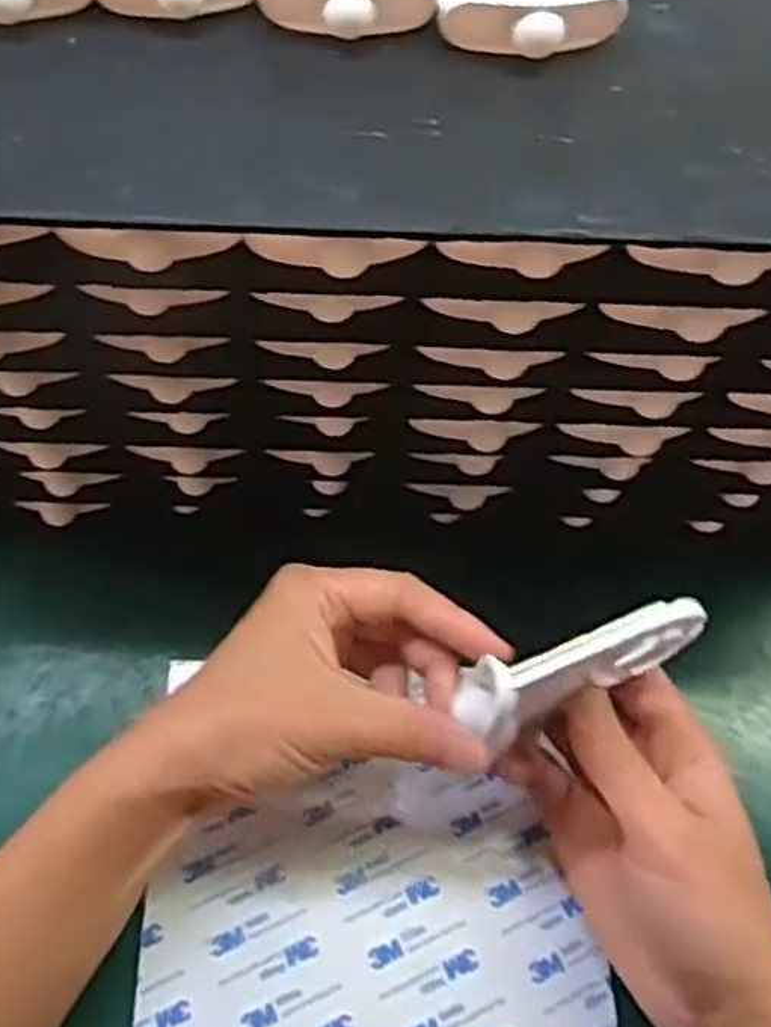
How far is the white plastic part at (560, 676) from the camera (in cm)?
33.2
